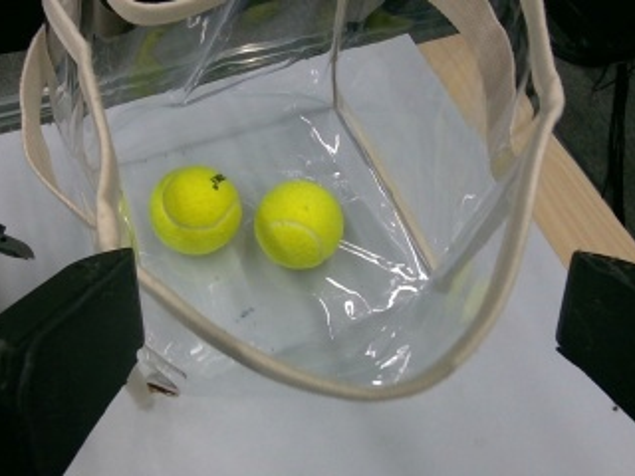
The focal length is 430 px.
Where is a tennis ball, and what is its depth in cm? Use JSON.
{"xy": [195, 201], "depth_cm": 30.3}
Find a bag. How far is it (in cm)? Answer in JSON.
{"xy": [274, 90], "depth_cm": 41.8}
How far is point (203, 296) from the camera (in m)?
0.335
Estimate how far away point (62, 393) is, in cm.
6.2
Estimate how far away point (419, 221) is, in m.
0.376
